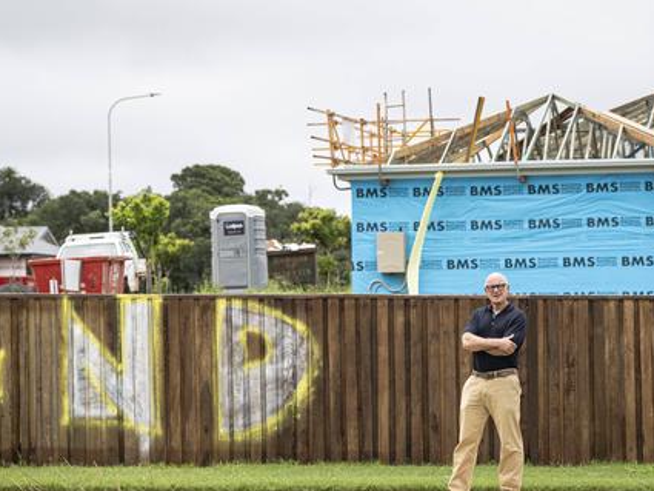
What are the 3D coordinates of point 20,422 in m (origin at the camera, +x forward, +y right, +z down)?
(15.33, -3.43, 1.98)

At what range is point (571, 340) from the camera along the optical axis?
15.3 m

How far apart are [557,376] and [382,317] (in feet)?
6.80

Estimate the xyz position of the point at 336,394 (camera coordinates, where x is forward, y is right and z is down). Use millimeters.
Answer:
(15324, 104, 1676)

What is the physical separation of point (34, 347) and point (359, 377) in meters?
3.66

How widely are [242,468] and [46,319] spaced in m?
2.82

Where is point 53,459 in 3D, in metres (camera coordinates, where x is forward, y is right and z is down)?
(15.26, -3.05, 2.38)

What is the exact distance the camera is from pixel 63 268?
3542 cm

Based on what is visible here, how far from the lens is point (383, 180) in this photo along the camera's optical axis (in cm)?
2924

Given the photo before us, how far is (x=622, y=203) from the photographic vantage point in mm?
28192

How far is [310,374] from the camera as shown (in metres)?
15.3

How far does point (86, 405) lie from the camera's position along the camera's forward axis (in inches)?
602

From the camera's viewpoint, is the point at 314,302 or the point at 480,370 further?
the point at 314,302

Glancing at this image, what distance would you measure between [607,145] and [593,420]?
17.3 m

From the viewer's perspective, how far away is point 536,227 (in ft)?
93.7

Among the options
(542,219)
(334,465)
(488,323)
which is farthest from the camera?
(542,219)

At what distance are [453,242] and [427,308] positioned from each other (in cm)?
1375

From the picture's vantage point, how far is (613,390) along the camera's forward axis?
15.3 metres

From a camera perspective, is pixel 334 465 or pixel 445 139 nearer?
pixel 334 465

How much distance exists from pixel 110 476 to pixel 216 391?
6.17 feet

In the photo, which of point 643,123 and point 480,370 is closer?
point 480,370

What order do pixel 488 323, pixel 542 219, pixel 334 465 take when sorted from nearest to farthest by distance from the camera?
1. pixel 488 323
2. pixel 334 465
3. pixel 542 219

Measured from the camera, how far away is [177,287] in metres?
70.6
